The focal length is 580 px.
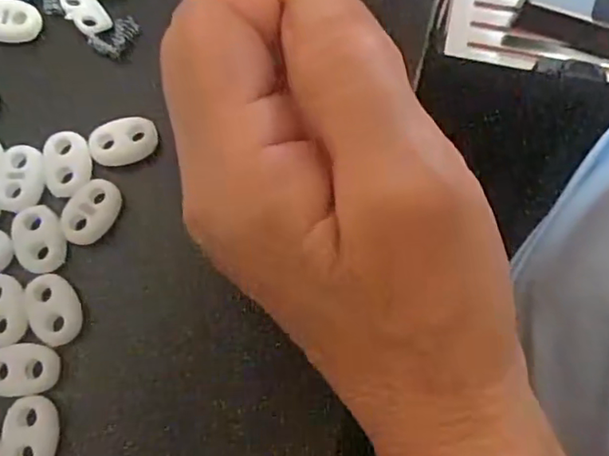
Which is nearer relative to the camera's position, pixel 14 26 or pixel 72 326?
pixel 72 326

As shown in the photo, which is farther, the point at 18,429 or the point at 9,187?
the point at 9,187

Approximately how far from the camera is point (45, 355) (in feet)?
0.579

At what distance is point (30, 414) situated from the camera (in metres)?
0.170

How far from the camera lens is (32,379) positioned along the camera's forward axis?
17.3cm

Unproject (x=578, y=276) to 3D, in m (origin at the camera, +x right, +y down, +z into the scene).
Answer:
(0.118, 0.021, 0.251)

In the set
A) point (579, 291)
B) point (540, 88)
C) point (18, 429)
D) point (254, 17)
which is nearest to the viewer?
point (254, 17)

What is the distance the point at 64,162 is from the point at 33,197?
0.015 meters

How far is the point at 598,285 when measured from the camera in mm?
237

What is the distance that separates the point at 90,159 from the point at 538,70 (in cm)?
57.9

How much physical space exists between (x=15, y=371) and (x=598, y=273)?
0.220 metres

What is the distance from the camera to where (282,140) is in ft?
0.388

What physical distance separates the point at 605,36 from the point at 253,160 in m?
0.695

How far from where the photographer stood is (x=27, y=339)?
0.585ft

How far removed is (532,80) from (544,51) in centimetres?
7.9

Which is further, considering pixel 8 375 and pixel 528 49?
pixel 528 49

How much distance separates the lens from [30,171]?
0.191 m

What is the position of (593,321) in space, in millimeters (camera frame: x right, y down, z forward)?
(114, 37, 231)

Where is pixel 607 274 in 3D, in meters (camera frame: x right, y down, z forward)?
(0.123, 0.019, 0.237)

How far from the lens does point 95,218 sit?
0.613 feet

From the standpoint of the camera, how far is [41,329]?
0.577 feet

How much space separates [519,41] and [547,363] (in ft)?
1.828

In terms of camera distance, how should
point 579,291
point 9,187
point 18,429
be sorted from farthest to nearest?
point 579,291, point 9,187, point 18,429
